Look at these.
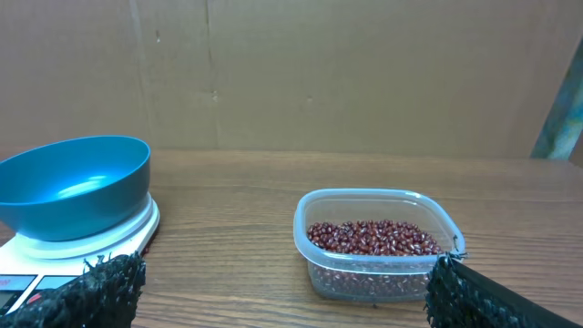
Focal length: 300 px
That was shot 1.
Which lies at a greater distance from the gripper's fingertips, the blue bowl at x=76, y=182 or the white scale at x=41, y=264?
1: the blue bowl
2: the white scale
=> 1
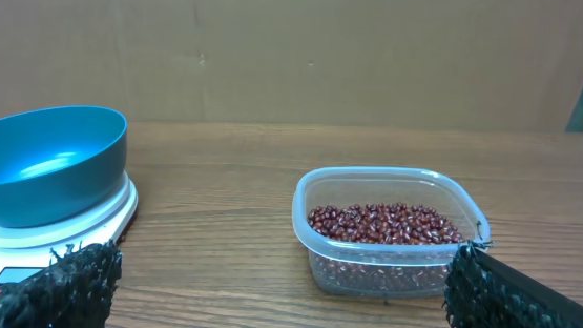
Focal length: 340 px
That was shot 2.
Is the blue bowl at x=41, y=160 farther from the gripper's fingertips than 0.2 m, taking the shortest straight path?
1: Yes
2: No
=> 1
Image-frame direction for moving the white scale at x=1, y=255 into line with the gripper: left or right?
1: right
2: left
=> 1
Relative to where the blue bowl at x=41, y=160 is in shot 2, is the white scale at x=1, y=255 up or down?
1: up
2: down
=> 2
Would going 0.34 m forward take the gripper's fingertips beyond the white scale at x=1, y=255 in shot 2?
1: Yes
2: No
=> 1
